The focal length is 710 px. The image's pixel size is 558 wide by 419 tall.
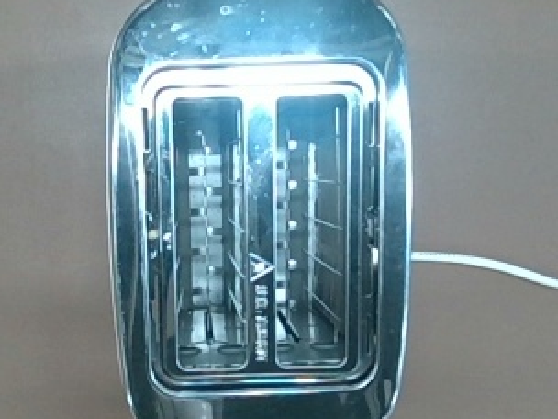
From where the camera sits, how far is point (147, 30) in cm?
35.4

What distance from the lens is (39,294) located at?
52.9 cm

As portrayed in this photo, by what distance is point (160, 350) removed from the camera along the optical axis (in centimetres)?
36.3

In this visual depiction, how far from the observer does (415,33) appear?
555mm

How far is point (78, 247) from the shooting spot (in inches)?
20.92

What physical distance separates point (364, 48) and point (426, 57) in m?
0.21

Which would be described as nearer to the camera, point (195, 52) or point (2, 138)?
point (195, 52)

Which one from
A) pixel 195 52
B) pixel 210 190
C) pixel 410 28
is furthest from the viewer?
pixel 410 28

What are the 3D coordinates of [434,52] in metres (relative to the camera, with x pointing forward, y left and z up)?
(0.558, -0.112, 0.114)

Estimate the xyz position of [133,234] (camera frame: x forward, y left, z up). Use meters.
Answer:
(0.360, 0.075, -0.013)

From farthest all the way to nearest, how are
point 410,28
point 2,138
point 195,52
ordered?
point 410,28, point 2,138, point 195,52

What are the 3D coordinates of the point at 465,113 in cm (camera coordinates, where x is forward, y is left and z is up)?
(56.3, -13.7, 7.0)

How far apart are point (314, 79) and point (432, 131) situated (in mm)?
220

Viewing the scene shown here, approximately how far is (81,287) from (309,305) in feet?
0.65

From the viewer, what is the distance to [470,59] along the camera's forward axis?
22.10 inches

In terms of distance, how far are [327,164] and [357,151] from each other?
1.12 inches

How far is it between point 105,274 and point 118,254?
18.3cm

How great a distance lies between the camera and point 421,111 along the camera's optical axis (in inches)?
22.01

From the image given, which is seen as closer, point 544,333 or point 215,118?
point 215,118

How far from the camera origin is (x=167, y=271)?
0.36 meters

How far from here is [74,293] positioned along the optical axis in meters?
0.53

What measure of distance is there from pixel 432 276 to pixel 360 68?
0.25 m

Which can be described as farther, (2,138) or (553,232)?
(553,232)
